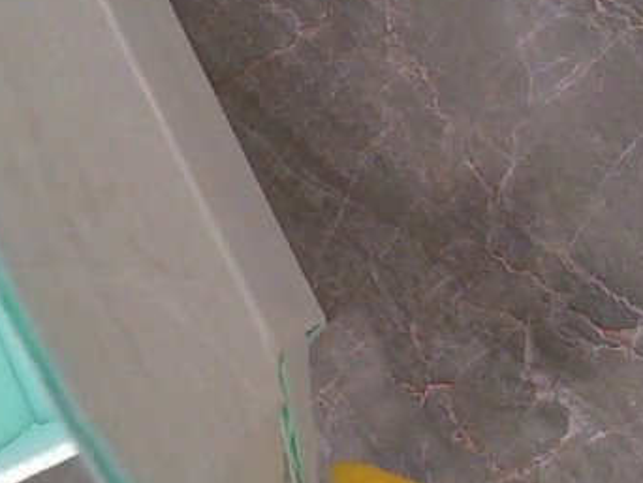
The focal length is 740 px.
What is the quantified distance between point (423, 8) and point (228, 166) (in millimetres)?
71

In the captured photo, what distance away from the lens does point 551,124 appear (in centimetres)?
20.1

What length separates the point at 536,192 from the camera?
0.663 feet

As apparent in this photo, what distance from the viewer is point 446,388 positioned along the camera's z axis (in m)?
0.209

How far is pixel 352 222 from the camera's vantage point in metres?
0.213

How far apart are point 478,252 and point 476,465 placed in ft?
0.195

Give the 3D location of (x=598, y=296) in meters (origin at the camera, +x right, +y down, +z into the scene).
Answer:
(0.074, 0.015, 0.200)

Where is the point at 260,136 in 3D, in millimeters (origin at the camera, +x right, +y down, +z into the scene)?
(-18, -31, 217)

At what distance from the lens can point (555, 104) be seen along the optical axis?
0.200 meters

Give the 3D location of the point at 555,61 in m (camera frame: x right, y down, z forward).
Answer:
(0.063, -0.049, 0.200)

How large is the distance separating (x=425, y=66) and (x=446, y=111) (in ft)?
0.046

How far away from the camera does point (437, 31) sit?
20.6 centimetres

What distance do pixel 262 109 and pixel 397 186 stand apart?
0.152ft

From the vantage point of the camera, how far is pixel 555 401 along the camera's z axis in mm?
203

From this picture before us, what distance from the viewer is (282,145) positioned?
216 millimetres

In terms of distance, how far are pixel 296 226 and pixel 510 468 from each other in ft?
0.297

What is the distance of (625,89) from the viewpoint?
19.6cm

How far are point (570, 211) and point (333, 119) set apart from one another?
0.231 feet
